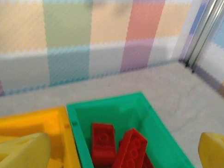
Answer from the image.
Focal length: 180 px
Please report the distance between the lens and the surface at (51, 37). 341 mm
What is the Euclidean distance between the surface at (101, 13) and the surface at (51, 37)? 105 mm
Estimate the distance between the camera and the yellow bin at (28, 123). 237 mm
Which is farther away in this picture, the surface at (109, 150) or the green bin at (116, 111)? the green bin at (116, 111)
